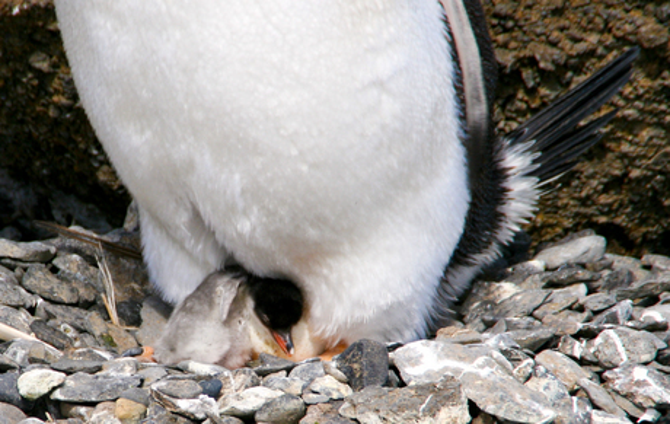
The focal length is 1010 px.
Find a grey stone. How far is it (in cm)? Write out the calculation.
Pixel: (434, 360)
Edges: (395, 364), (493, 348)
Size in the image = √((493 - 395)² + (364 - 348)²) = 99 px
Actual size ≈ 7.9 cm
Distance = focal length · actual size / size in the image = 1010 · 7.9 / 99 = 80.6 cm
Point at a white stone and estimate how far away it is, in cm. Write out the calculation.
Pixel: (246, 401)
Edges: (219, 410), (283, 392)
Size in the image = √((283 - 219)² + (410 - 392)²) = 66 px
Actual size ≈ 4.9 cm
Distance = focal length · actual size / size in the image = 1010 · 4.9 / 66 = 75.0 cm
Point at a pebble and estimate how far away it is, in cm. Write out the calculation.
Pixel: (93, 388)
Edges: (51, 394), (140, 382)
Size in the image = √((140 - 51)² + (394 - 382)²) = 90 px
Actual size ≈ 6.8 cm
Distance = focal length · actual size / size in the image = 1010 · 6.8 / 90 = 76.3 cm
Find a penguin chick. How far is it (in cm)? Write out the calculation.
Pixel: (238, 322)
Edges: (163, 330), (302, 316)
Size in the image = √((302 - 163)² + (330 - 316)²) = 140 px
Actual size ≈ 12.6 cm
Distance = focal length · actual size / size in the image = 1010 · 12.6 / 140 = 90.9 cm
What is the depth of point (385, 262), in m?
0.892
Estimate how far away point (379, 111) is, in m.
0.844
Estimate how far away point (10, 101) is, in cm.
126.0
